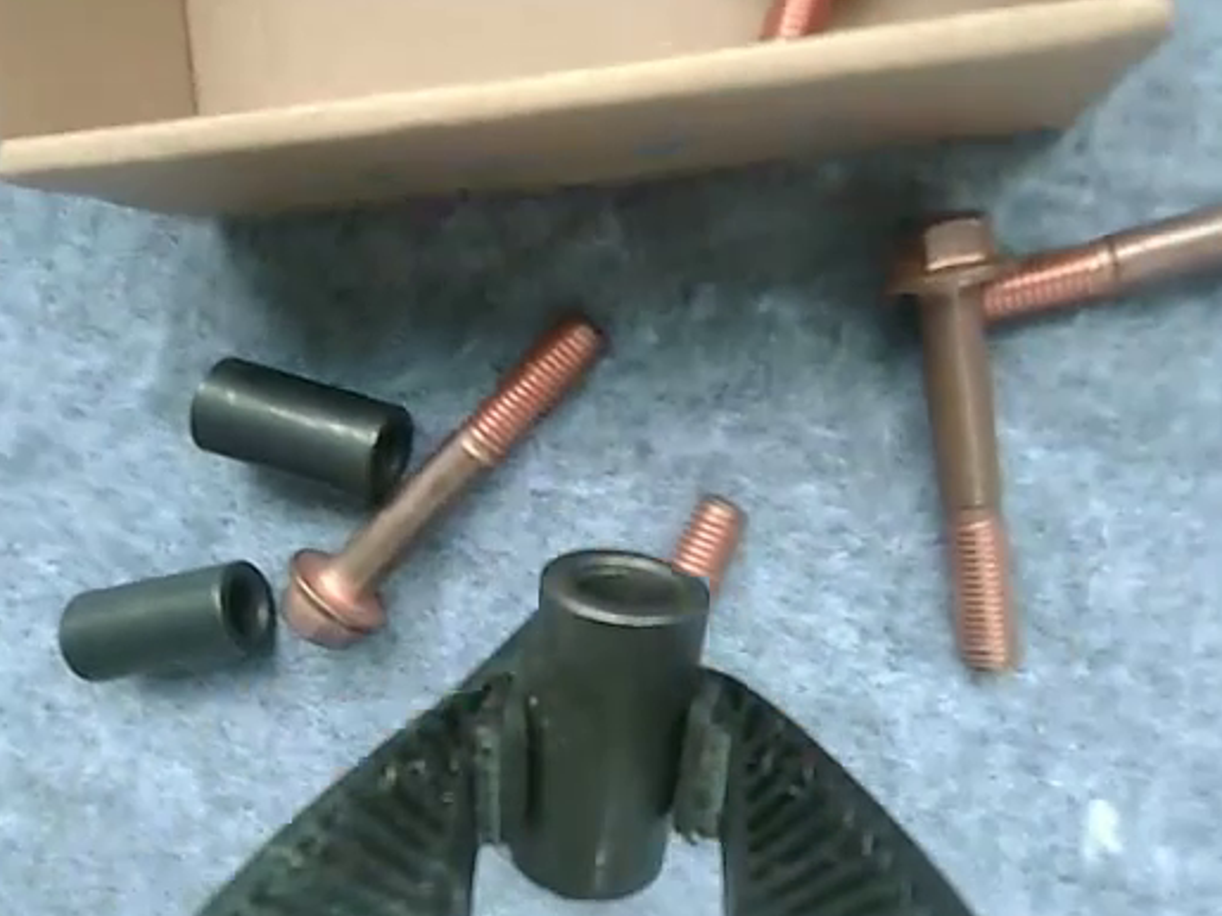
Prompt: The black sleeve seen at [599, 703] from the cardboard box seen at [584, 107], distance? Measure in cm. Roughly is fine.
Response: 7

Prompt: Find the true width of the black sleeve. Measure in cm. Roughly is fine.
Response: 2

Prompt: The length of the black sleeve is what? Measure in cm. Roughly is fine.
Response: 4

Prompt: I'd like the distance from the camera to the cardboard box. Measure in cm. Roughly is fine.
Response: 13

